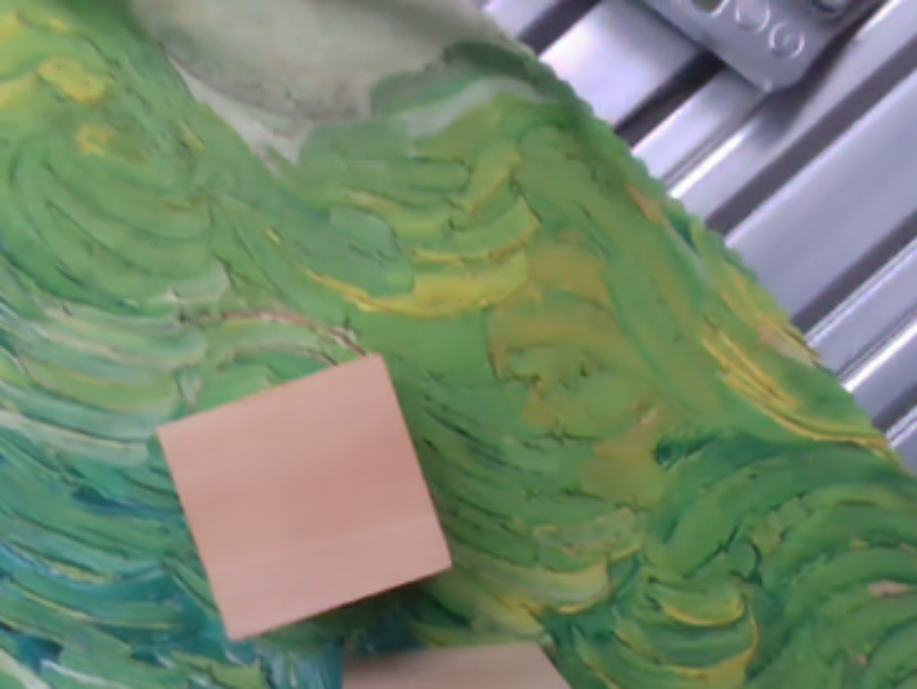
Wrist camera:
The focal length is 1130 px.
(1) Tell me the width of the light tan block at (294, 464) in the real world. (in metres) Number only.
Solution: 0.060
